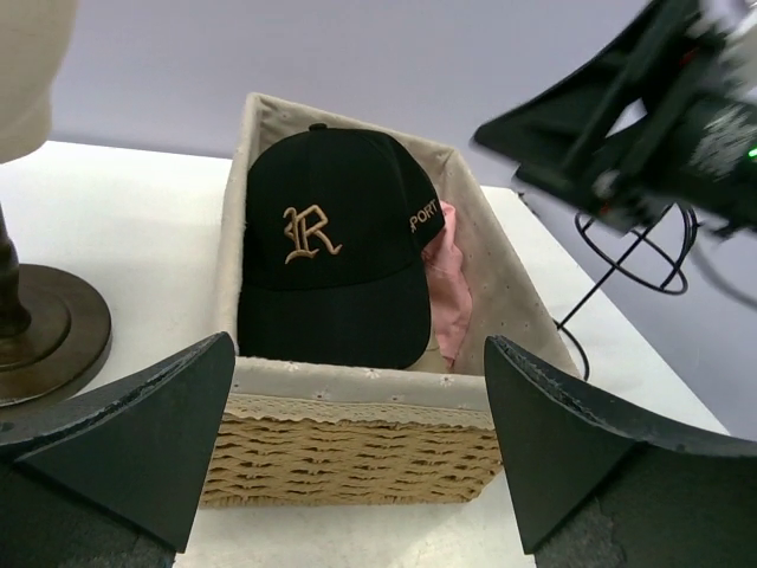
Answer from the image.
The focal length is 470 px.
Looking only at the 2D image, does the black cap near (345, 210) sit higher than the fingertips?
yes
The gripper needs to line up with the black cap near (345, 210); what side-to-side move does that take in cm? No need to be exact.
2 left
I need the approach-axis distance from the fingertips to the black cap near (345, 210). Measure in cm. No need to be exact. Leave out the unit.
19
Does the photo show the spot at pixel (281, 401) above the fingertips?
no
